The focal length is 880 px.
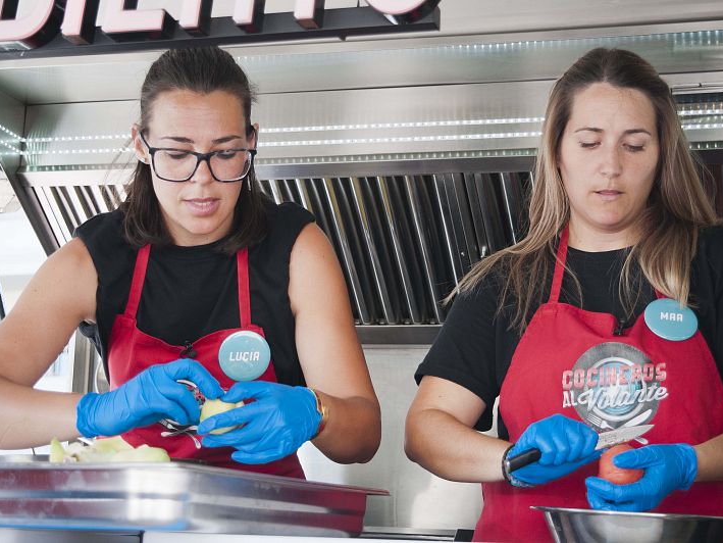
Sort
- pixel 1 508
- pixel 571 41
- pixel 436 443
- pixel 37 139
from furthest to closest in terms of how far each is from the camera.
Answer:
pixel 37 139 → pixel 571 41 → pixel 436 443 → pixel 1 508

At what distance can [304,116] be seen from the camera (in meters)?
3.08

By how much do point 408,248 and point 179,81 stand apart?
4.37ft

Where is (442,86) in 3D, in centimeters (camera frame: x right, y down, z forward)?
(27, -63, 297)

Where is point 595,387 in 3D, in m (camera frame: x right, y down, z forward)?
(0.47, 0.23, 1.76)

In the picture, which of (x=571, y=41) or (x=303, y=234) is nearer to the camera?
(x=303, y=234)

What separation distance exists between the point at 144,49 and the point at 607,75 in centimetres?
136

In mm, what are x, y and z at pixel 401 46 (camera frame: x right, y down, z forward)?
(125, -705, 2747)

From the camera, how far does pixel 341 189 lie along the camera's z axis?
3093 millimetres

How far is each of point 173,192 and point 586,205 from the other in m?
0.90

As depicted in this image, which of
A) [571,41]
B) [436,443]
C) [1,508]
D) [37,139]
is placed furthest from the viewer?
[37,139]

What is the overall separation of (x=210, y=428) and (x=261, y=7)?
1448 millimetres

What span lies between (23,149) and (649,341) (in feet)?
8.13

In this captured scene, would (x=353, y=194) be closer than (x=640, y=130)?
No

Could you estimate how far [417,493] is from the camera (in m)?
3.05

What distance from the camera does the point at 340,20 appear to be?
98.0 inches

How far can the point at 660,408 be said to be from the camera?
1710mm

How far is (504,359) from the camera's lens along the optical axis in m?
1.91

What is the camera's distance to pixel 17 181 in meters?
3.32

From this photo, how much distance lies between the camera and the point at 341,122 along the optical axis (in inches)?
120

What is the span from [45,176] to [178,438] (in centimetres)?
168

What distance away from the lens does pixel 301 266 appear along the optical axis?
6.65ft

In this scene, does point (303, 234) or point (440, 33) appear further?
point (440, 33)
